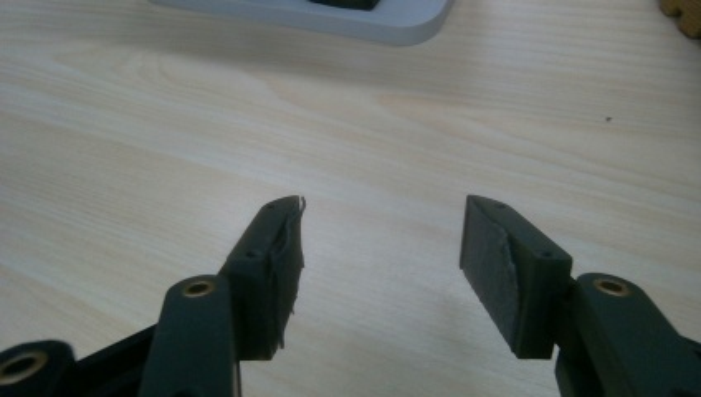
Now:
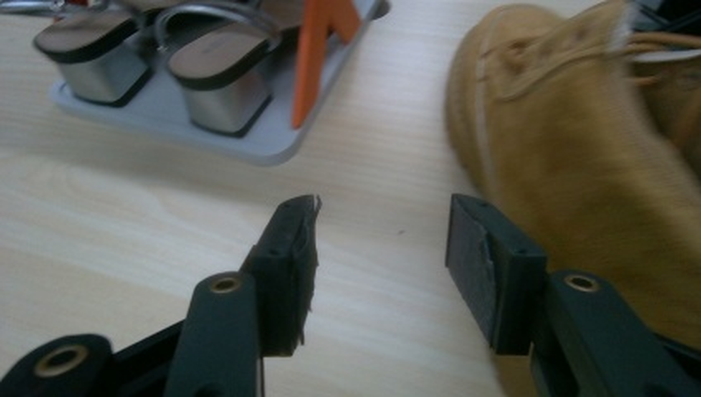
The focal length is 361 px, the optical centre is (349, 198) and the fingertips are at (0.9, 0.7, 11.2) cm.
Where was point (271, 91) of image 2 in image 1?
out of view
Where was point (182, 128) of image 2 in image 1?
[294, 3]
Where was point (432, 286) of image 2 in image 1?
[656, 184]
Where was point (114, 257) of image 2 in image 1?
[217, 147]
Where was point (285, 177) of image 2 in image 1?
[429, 58]
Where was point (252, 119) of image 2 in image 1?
out of view
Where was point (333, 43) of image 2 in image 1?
out of view
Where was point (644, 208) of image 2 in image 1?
out of view
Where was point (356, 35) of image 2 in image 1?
out of view
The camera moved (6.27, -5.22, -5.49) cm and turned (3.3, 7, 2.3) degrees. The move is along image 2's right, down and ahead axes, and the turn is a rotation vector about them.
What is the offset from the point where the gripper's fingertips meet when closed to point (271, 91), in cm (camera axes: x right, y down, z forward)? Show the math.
Same point in image 1: out of view, so can't triangulate
Depth by eye ≈ 28.9 cm
Right of the camera = (x − centre x) × depth / focal length = (271 − 349) × 28.9 / 361 = -6.2 cm
Down from the camera = (y − centre y) × depth / focal length = (91 − 198) × 28.9 / 361 = -8.6 cm
Offset = (right, down, depth) − fingertips = (-6.2, -8.6, 28.9) − (0.9, 0.7, 11.2) = (-7.1, -9.3, 17.7) cm
Would closing now pinch that exact spot? no
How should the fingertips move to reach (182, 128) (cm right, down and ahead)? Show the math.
Same point in image 1: (294, 3)
Lens distortion: small
Without the rotation = (294, 3) rotated by (-3.3, -7, -2.3) degrees = (243, 27)
Shift in y = 27 − 128 = -101 px
Pixels from centre = 27 − 198 = -171 px
Depth = (focal length × move down − pixels from centre × move ahead) / shift = (361 × (-5.22) − (-171) × (-5.49)) / (-101) = (-1884.42 − 938.79) / (-101) = -2823.21 / (-101) = 28.0 cm
Right of the camera = (x − centre x) × depth / focal length = (182 − 349) × 28.0 / 361 = -13.0 cm
Down from the camera = (y − centre y) × depth / focal length = (128 − 198) × 28.0 / 361 = -5.4 cm
Offset = (right, down, depth) − fingertips = (-13.0, -5.4, 28.0) − (0.9, 0.7, 11.2) = (-13.9, -6.1, 16.8) cm
Would closing now pinch that exact spot? no
